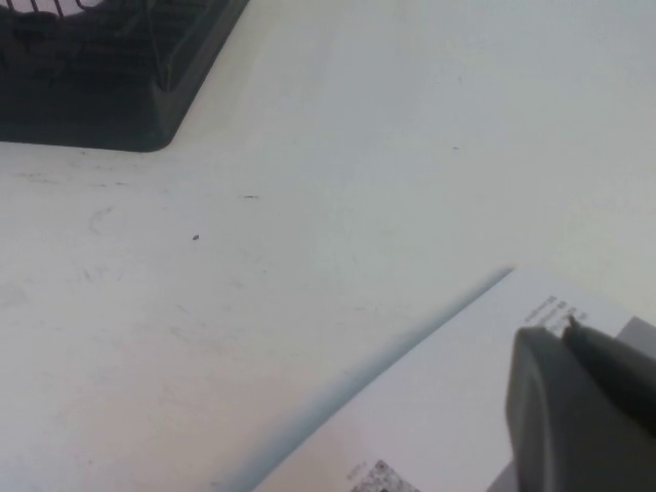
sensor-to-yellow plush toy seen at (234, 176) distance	No yellow plush toy visible.
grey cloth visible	No.
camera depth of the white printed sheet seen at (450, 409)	25.2 centimetres.
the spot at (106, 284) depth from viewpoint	31.2 centimetres.
